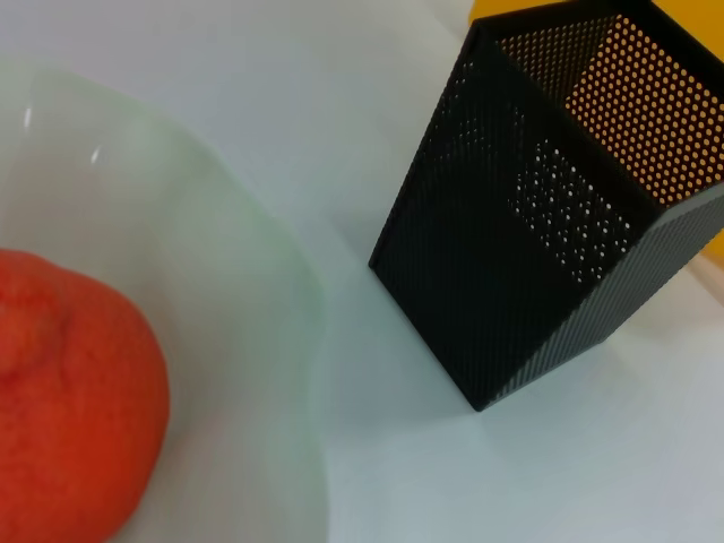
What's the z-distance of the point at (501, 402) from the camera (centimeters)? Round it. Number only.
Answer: 25
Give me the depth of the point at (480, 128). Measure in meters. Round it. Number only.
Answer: 0.19
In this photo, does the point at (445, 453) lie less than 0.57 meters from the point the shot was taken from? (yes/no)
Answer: yes
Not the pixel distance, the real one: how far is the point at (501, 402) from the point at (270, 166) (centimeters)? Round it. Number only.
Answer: 13
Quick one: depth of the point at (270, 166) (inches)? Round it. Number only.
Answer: 11
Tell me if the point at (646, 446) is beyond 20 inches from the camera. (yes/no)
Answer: no
